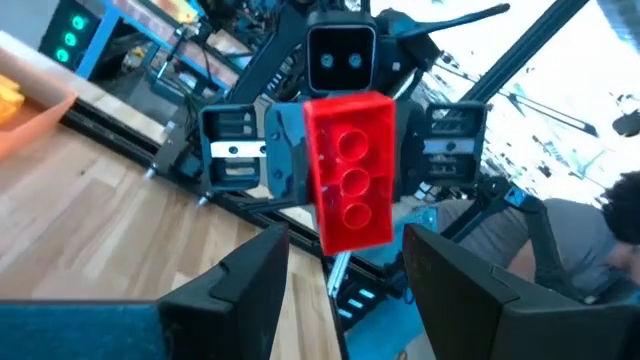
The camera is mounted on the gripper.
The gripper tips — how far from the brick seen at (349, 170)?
~2.5 cm
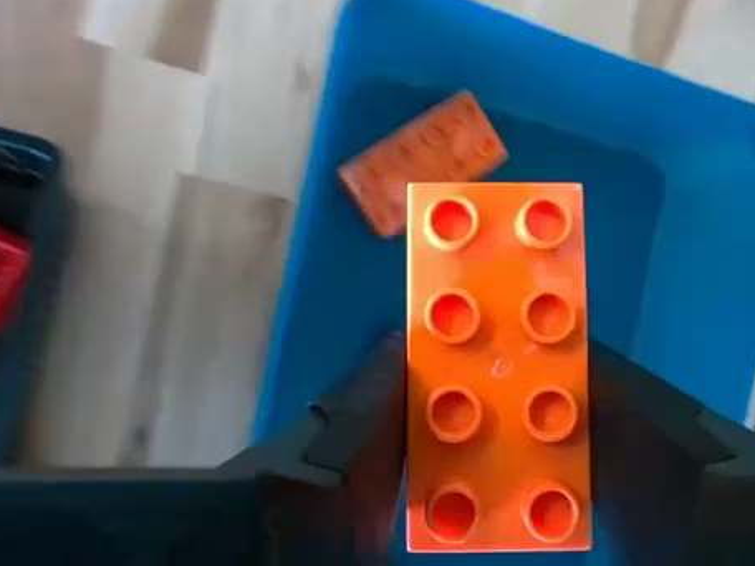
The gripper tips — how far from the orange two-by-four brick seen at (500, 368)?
~1.9 cm
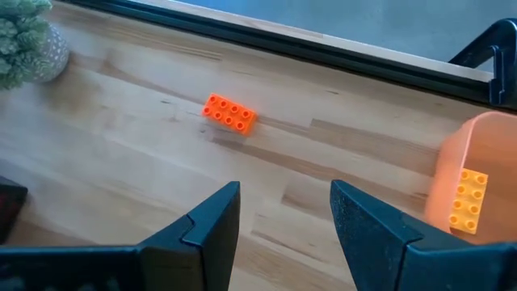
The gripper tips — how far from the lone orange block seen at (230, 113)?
~23.5 cm
